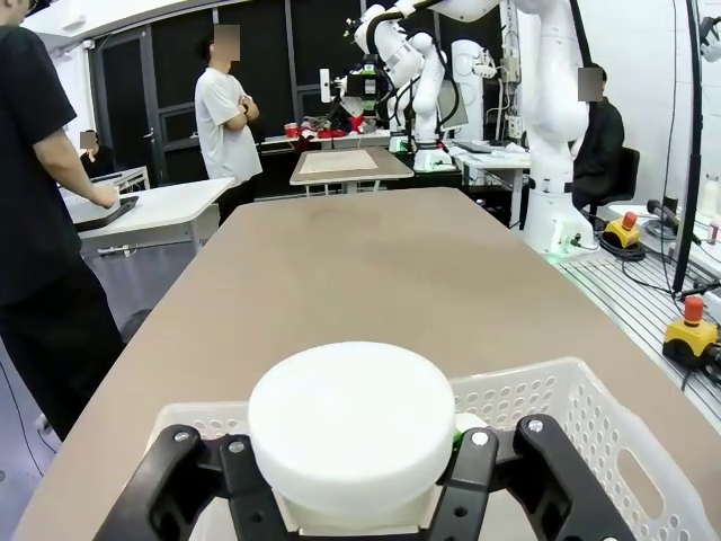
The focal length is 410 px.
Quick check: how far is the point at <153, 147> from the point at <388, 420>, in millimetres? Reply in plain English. The actual distance between the point at <153, 147> and the point at <388, 420> is close to 5152 millimetres.
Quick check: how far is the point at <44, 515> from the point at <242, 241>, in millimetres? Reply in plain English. The actual distance between the point at <44, 515> and the point at <242, 241> is close to 621 millimetres.
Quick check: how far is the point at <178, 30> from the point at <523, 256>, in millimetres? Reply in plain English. The actual distance between the point at <178, 30> and the point at <523, 256> is close to 4773 millimetres.
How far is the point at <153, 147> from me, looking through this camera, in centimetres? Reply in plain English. Looking through the camera, the point at <153, 147> is about 431.5 centimetres away.
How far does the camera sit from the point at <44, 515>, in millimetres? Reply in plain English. The camera sees the point at <44, 515> at a depth of 207 millimetres.
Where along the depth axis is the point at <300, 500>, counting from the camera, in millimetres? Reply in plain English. The point at <300, 500> appears at a camera distance of 85 millimetres.
